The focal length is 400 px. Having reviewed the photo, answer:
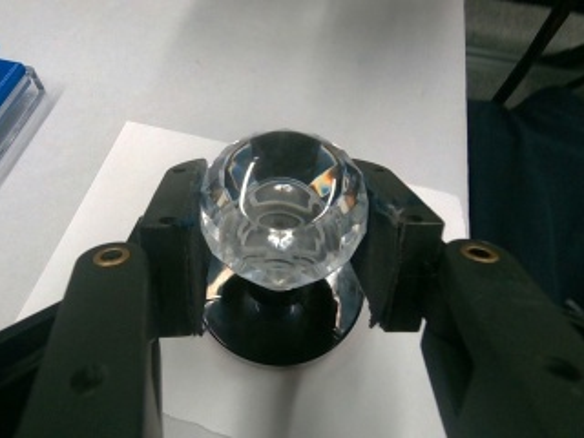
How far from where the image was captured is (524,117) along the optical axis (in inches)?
10.53

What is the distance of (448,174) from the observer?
0.167 meters

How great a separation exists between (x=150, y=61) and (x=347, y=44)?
97mm

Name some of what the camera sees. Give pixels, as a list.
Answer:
- faceted crystal knob [283, 214]

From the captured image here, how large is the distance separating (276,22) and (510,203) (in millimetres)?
160

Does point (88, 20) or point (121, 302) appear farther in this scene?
point (88, 20)

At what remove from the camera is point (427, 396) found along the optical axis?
0.126 m

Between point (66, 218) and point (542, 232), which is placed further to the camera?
point (542, 232)

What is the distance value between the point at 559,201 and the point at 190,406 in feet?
0.721

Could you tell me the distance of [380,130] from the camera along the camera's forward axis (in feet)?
0.574

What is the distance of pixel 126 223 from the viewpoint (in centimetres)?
14.3

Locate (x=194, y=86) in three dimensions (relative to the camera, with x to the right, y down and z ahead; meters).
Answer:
(-0.045, -0.060, 0.177)

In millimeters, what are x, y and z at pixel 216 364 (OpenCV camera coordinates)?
(-24, 46, 123)

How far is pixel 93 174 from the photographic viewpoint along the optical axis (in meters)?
0.151

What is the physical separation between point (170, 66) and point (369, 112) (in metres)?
0.095

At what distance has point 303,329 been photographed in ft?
0.348

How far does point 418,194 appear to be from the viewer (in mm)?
161
